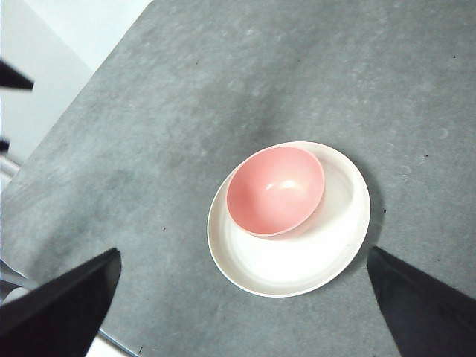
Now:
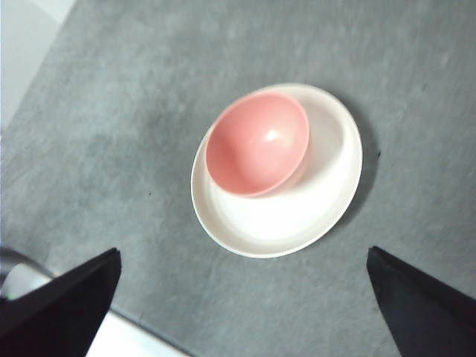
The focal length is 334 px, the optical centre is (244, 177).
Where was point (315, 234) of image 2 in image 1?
[323, 279]
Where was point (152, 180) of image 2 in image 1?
[167, 216]
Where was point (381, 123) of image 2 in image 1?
[388, 183]
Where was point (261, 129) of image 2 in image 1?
[277, 177]
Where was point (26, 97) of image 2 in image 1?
[54, 129]
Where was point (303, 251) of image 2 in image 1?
[309, 294]
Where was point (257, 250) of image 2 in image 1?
[266, 290]
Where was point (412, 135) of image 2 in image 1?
[415, 196]
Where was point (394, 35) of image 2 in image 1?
[401, 109]
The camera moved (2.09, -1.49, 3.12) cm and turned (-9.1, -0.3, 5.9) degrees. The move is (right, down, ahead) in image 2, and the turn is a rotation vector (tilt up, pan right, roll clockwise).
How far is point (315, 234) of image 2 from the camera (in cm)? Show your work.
Same point in image 1: (323, 279)
Lens distortion: small
Without the rotation = (323, 279) rotated by (9.1, 0.3, -5.9) degrees = (329, 215)
Shift in y = 215 - 234 = -19 px
Pixels from centre = 215 - 177 = 38 px
Depth = (focal length × move down - pixels from centre × move ahead) / shift = (334 × (-1.49) - 38 × 3.12) / (-19) = (-497.66 - 118.56) / (-19) = -616.22 / (-19) = 32.4 cm
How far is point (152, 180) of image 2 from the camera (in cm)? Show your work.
Same point in image 1: (167, 216)
Lens distortion: small
Without the rotation = (167, 216) rotated by (9.1, 0.3, -5.9) degrees = (171, 170)
Shift in x = 171 - 152 = 19 px
Pixels from centre = 171 - 244 = -73 px
Depth = (focal length × move right - pixels from centre × move ahead) / shift = (334 × 2.09 - (-73) × 3.12) / 19 = (698.06 - (-227.76)) / 19 = 925.82 / 19 = 48.7 cm
